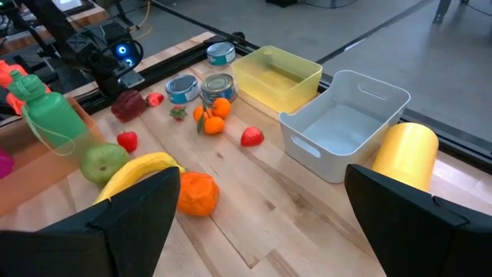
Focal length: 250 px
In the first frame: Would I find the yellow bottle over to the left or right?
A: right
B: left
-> A
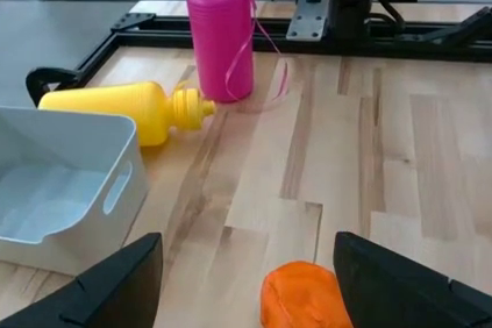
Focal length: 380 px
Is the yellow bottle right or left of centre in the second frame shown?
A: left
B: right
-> A
